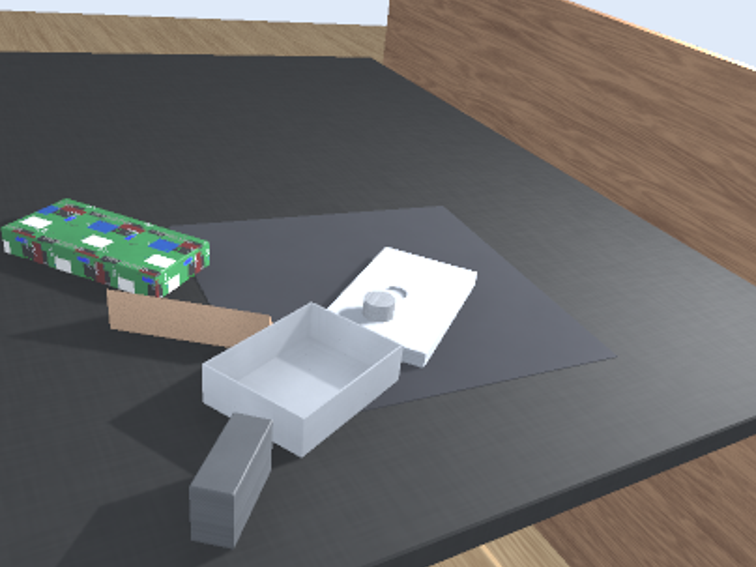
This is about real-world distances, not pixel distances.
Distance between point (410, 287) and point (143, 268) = 26 cm
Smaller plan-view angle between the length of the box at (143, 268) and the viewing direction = 71°
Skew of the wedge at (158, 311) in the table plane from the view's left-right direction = 7°
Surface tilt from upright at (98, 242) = 90°
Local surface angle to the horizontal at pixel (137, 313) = 90°
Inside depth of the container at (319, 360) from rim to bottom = 4 cm
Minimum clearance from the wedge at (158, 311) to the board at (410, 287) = 4 cm
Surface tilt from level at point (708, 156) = 90°
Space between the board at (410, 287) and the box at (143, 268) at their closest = 15 cm
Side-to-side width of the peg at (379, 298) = 3 cm
